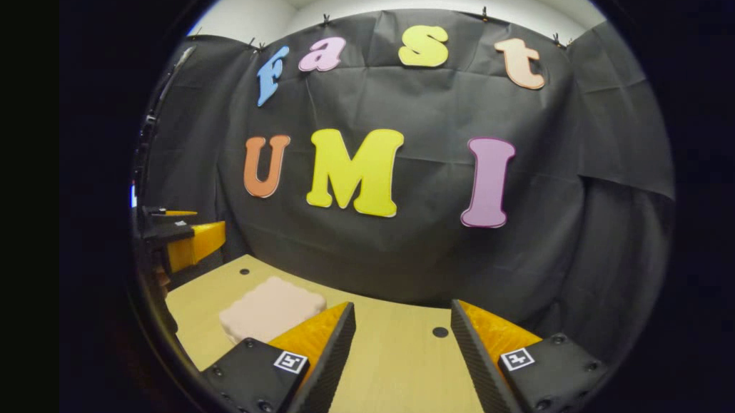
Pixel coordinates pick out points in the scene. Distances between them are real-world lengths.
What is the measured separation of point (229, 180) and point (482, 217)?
3.996 feet

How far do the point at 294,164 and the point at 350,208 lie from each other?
334mm

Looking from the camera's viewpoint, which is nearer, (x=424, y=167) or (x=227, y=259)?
(x=424, y=167)

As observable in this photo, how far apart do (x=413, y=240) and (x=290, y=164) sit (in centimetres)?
60.3

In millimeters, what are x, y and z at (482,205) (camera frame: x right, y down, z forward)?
(359, -2, 644)

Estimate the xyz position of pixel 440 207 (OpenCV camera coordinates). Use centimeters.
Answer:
(22.6, 0.5, 67.2)

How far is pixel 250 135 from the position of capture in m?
1.001

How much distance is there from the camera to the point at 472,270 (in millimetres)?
695

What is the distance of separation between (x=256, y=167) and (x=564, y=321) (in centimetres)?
155.5

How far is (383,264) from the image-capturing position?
0.775 metres

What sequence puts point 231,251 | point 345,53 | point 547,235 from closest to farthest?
1. point 547,235
2. point 345,53
3. point 231,251

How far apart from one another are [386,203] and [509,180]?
0.414 metres

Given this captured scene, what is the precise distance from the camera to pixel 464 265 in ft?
2.298

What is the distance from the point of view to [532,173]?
603 mm

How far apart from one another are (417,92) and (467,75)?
20.8 cm

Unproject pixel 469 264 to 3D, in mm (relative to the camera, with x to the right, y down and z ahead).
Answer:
(346, 233, 695)

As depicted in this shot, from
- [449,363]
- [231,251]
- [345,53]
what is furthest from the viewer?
[231,251]

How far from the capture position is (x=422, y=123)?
68.0 cm

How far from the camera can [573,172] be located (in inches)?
22.19

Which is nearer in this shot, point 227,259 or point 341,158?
point 341,158

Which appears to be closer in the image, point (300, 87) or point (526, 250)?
point (526, 250)

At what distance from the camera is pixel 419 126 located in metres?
0.683

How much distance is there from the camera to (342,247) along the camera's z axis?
81.4cm
